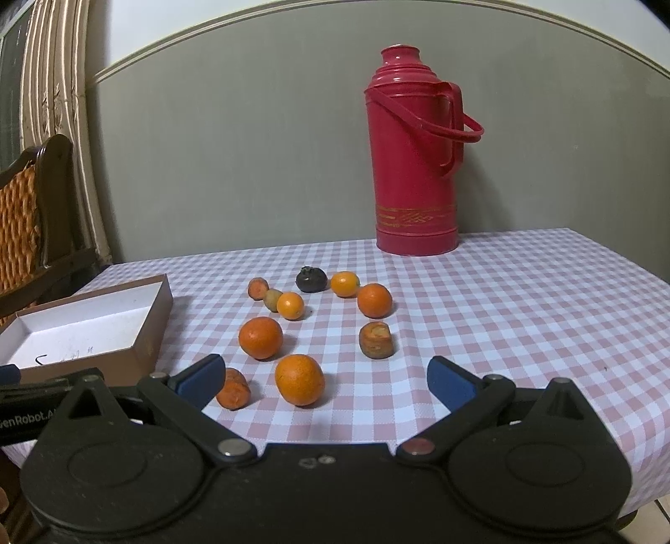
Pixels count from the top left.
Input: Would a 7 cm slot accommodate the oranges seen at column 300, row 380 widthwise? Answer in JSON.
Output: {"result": true}
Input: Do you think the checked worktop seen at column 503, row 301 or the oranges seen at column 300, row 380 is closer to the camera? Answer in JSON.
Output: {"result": "oranges"}
